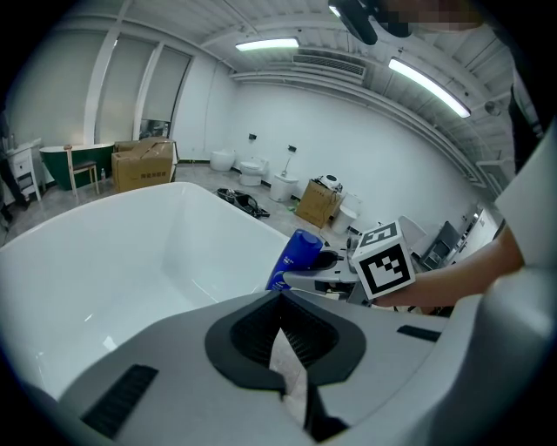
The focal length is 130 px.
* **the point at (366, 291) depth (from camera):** 0.5 ft
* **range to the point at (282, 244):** 1.7 ft
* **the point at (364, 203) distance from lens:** 8.3 ft
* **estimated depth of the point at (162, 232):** 1.9 ft
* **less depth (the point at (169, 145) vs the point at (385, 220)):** the point at (169, 145)
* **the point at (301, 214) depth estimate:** 7.7 ft
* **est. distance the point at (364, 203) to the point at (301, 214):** 4.9 ft
